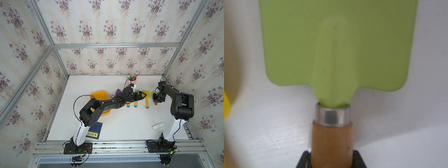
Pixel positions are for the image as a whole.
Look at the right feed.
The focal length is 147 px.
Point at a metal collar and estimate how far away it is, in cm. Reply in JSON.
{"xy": [331, 117], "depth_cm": 7.2}
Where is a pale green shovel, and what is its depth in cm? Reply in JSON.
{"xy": [339, 12], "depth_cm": 7.1}
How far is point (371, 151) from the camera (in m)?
0.104
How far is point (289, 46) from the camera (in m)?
0.072
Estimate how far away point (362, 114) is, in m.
0.097
